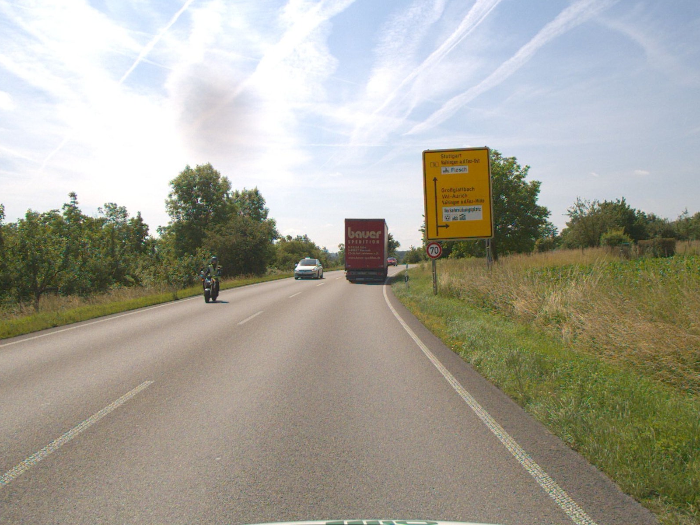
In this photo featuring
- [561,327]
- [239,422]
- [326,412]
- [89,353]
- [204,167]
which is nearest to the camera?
[239,422]

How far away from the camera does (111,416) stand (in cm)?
681

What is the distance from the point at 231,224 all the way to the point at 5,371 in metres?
52.2

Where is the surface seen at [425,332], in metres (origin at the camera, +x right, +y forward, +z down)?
(1.59, 15.00, 1.42)

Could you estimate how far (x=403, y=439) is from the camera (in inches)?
243

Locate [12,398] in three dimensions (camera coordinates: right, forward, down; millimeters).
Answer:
(-3732, 7781, 1431)

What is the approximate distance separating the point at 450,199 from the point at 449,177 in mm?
792

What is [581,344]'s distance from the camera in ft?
36.4

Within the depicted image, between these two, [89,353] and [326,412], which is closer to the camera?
[326,412]

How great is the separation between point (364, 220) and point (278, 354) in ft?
109

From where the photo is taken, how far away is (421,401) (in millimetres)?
7759

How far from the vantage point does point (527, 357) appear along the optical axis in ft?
32.4

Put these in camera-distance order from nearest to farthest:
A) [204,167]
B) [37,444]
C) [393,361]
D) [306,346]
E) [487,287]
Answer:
[37,444] < [393,361] < [306,346] < [487,287] < [204,167]

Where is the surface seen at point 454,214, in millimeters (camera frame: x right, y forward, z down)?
(3912, 26506, -1723)

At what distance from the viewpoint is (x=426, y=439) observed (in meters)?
6.14

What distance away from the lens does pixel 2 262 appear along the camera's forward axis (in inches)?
936

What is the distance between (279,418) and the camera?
686 centimetres

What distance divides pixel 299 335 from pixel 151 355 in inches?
145

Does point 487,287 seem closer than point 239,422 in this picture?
No

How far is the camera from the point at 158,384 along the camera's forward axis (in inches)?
338

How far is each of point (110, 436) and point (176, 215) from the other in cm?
6521

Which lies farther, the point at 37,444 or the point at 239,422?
the point at 239,422

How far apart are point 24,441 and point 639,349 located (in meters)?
7.06
